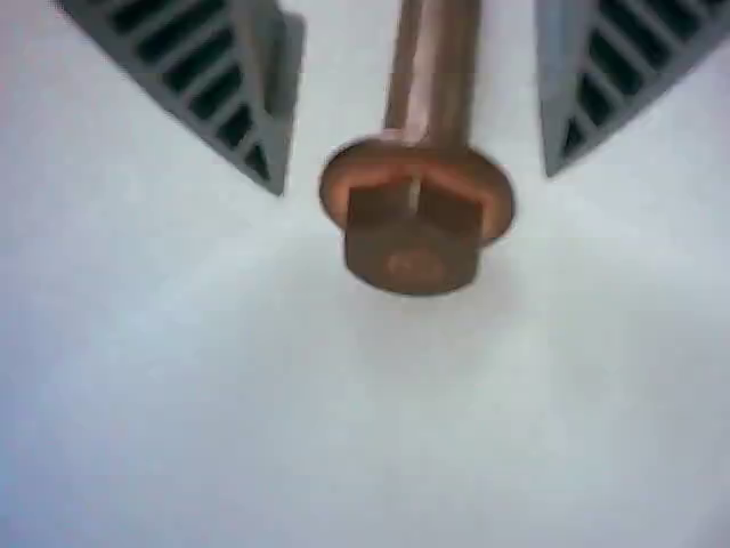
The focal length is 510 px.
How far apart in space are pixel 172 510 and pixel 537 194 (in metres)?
0.16

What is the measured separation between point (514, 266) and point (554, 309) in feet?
0.07

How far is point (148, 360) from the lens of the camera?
156 millimetres

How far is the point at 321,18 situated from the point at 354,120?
24mm

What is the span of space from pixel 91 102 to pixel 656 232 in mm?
154

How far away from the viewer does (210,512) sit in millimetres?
178

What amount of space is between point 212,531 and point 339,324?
0.299ft

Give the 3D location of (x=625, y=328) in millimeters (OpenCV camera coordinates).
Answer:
(79, 16, 157)

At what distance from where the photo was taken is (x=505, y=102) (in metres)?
0.13

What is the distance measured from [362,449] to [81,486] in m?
0.09

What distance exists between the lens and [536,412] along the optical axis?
0.17 metres

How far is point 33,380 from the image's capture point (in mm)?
157

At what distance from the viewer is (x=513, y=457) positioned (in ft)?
0.58

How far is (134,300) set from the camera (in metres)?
0.15

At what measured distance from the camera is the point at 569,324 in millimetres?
157

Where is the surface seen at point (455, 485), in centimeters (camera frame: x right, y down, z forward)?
(3.2, 7.3, 17.9)

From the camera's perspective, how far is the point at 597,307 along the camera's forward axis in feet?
0.51

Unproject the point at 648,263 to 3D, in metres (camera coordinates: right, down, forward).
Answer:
(0.082, -0.003, 0.149)
